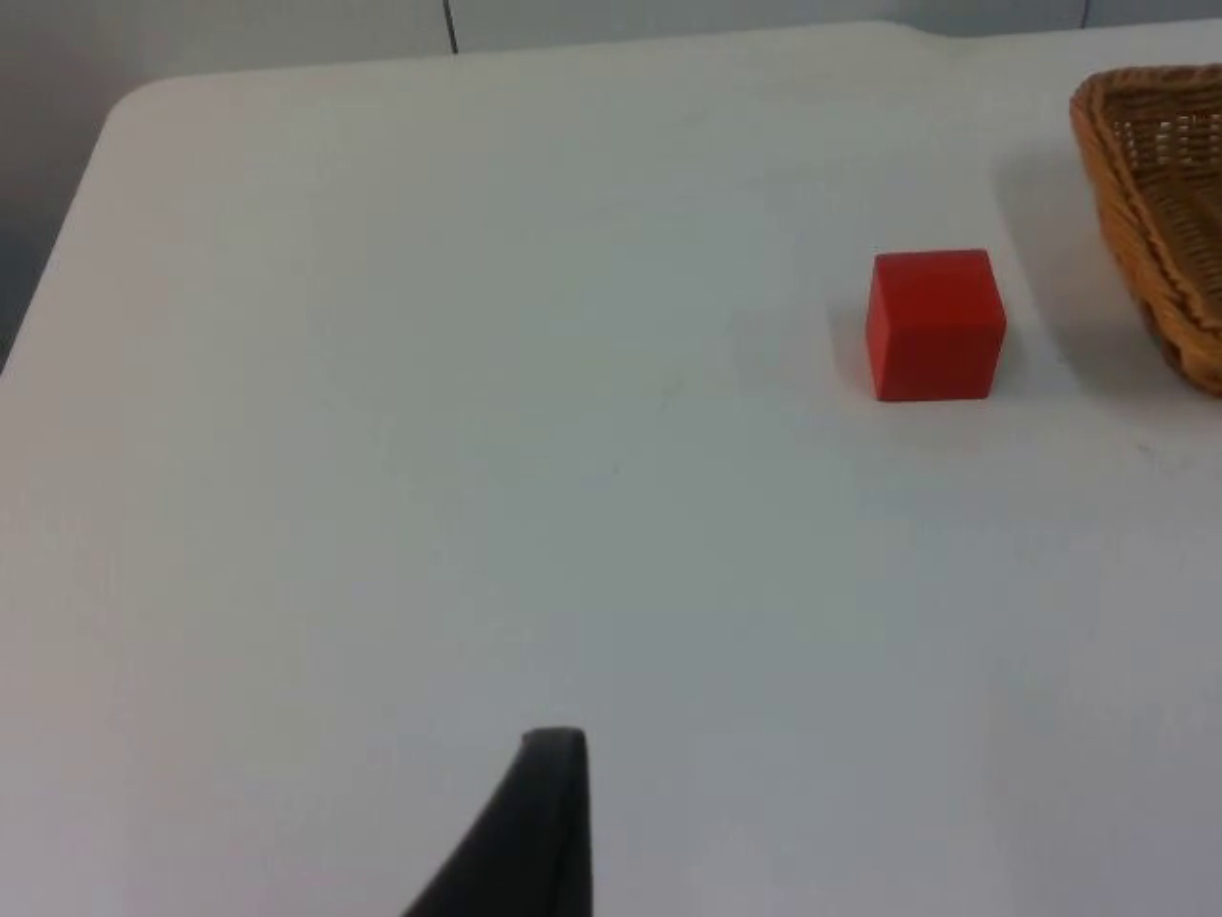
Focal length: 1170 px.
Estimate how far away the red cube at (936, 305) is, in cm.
51.8
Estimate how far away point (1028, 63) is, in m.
0.716
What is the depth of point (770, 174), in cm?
65.9
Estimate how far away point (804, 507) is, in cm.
50.2
